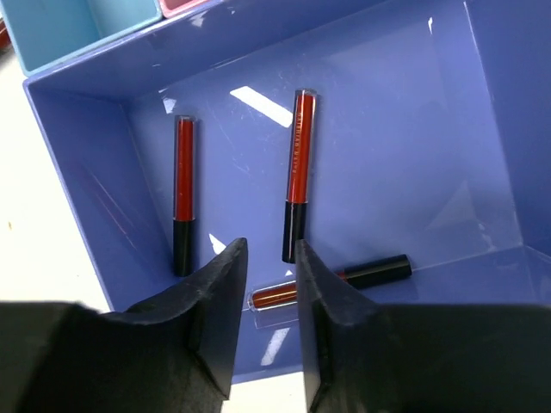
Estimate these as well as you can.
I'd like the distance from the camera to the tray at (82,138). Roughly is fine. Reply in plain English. From the lens, the tray at (82,138) is about 7 in away.
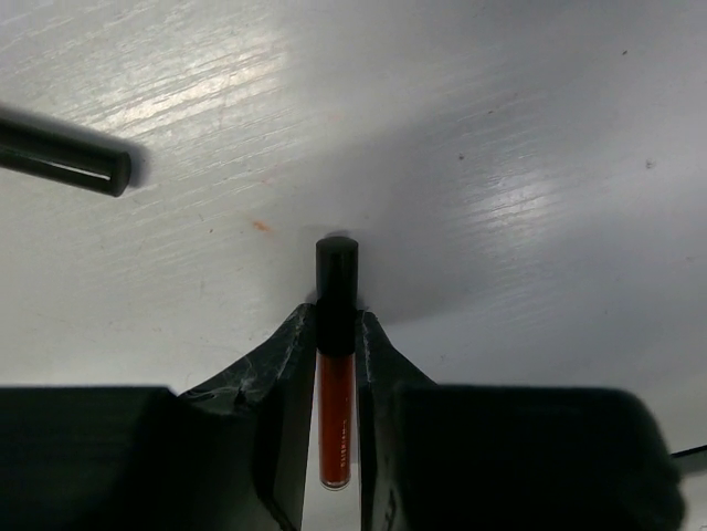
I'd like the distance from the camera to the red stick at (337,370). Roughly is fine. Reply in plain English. From the lens, the red stick at (337,370) is about 6 in away.
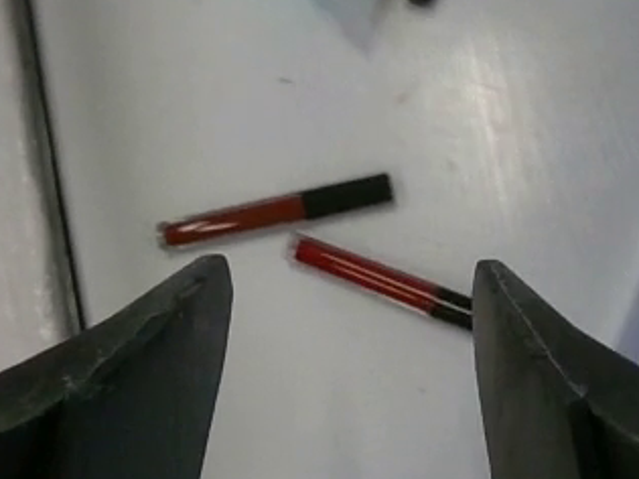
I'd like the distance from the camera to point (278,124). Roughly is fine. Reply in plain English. From the lens, point (278,124) is about 14 in away.
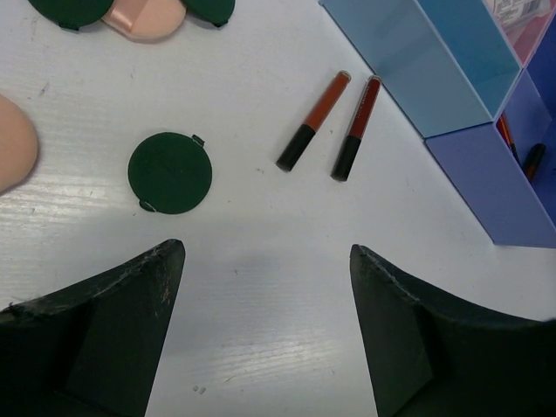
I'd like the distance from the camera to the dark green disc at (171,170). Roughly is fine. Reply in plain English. From the lens, the dark green disc at (171,170) is about 9 in away.
